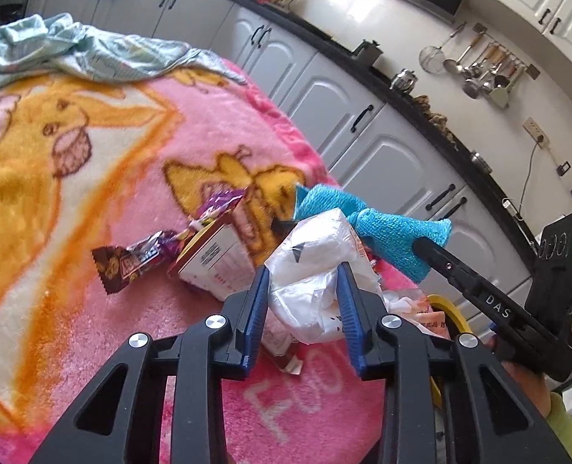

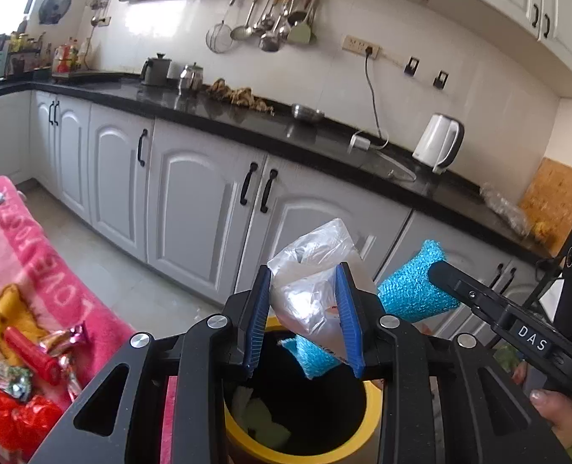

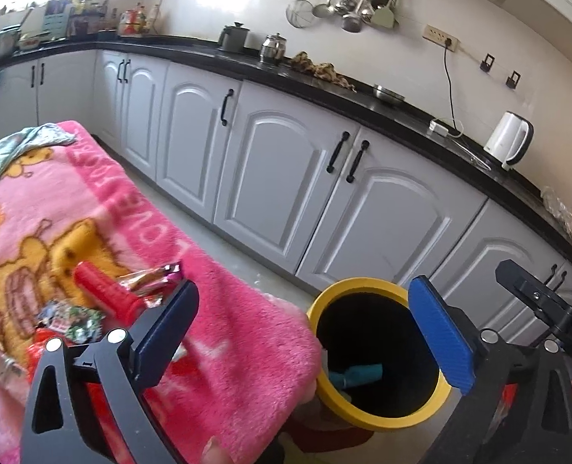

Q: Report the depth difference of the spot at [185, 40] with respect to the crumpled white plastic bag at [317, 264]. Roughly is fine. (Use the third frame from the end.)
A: 1071 mm
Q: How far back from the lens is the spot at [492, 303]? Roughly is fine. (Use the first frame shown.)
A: 123 mm
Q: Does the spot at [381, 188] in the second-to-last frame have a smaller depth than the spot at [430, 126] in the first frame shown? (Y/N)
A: Y
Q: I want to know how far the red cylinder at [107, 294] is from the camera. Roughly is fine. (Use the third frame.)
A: 204 mm
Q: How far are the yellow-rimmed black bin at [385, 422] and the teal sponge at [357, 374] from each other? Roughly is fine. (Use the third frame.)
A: 235 mm
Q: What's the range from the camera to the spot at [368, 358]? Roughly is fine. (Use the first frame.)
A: 66 mm
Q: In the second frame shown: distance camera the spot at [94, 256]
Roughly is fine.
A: 990 mm
